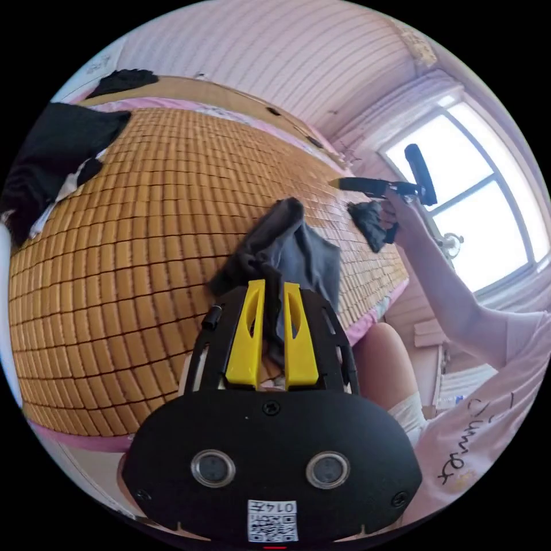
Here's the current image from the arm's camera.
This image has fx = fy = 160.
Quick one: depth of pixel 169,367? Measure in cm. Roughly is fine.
17 centimeters

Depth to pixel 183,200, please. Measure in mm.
266 millimeters

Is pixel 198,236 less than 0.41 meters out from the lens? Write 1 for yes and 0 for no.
1

